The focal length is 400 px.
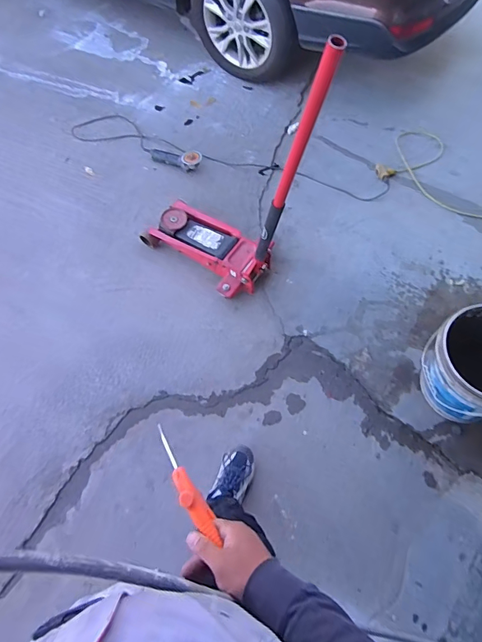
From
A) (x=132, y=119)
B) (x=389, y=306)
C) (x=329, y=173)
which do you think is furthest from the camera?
(x=132, y=119)

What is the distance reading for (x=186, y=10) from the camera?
216.6 centimetres

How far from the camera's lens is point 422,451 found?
4.551 ft

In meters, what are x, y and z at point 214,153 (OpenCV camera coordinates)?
(-0.130, -0.865, 2.009)

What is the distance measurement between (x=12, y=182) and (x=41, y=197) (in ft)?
0.684

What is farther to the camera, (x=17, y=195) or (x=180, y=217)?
(x=17, y=195)

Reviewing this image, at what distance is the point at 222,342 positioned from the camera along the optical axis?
5.270ft

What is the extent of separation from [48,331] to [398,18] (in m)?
2.008

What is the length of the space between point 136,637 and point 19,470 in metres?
1.337

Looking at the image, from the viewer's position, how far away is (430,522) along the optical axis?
1278mm

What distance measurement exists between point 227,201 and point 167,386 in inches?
35.64

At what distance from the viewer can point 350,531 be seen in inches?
51.62

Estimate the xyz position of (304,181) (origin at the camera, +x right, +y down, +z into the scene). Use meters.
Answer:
(0.304, -0.665, 1.834)

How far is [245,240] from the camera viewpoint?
1.569 meters

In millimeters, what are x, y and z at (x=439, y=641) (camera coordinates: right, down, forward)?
(534, 846, 1136)

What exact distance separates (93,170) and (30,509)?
4.911 ft

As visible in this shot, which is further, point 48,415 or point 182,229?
point 182,229

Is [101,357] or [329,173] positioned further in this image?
[329,173]

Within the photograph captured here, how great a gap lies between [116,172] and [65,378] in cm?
105.2

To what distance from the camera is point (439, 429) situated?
1.405 meters

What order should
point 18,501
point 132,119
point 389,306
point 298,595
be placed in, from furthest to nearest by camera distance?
point 132,119 → point 389,306 → point 18,501 → point 298,595

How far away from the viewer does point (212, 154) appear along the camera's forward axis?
2.001 m

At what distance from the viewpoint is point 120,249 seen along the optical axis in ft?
5.845
